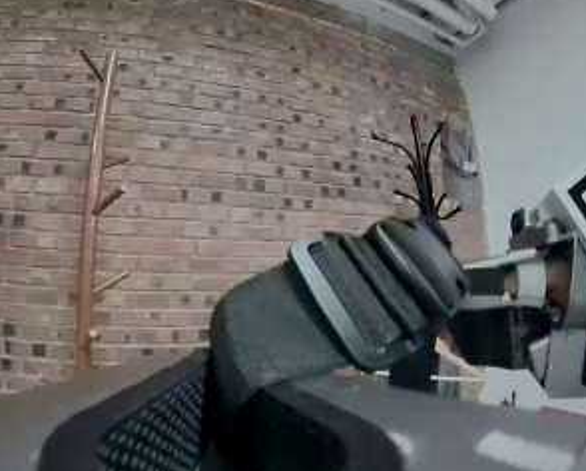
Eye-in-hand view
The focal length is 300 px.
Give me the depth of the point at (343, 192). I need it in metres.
1.251m
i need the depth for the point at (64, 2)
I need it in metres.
0.734m
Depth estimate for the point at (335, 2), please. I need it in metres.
1.372m
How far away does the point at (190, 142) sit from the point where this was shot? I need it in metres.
0.957m
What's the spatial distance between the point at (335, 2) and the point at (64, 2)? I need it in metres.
1.329m
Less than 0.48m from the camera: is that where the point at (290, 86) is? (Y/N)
N
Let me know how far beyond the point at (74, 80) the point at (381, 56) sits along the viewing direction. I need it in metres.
0.717m
